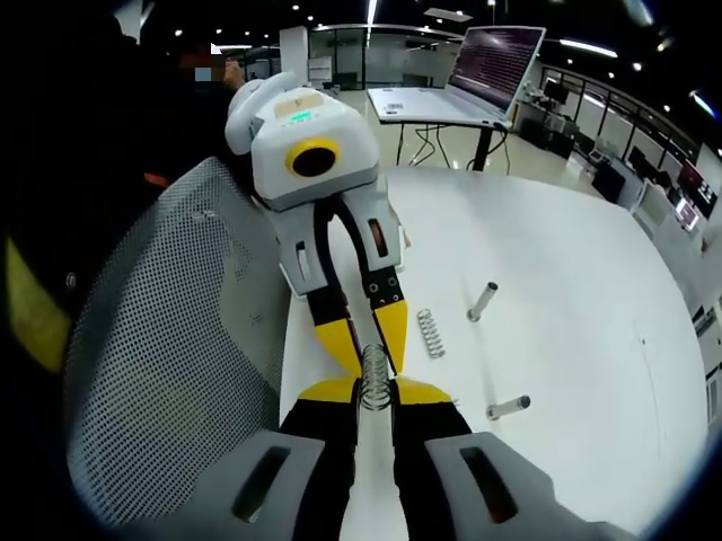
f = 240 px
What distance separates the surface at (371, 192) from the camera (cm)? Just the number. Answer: 15.6
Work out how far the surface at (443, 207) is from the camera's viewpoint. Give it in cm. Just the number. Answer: 38.7
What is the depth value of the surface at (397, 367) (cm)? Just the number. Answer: 14.6
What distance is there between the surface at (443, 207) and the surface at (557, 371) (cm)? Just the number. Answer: 31.1
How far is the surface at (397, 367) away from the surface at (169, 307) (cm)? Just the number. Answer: 18.3
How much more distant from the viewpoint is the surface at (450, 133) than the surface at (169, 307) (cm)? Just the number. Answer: 281.0
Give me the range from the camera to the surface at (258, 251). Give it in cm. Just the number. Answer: 26.2
